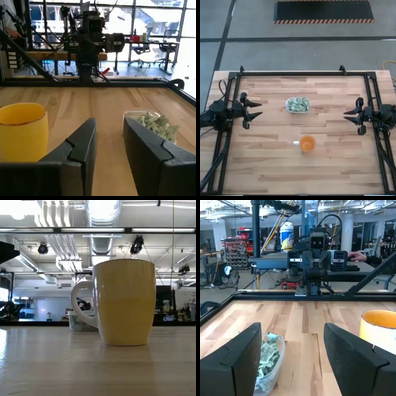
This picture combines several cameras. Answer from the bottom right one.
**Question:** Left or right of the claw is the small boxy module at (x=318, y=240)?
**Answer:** Right.

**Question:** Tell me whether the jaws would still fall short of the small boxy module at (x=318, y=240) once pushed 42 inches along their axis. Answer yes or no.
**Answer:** No.

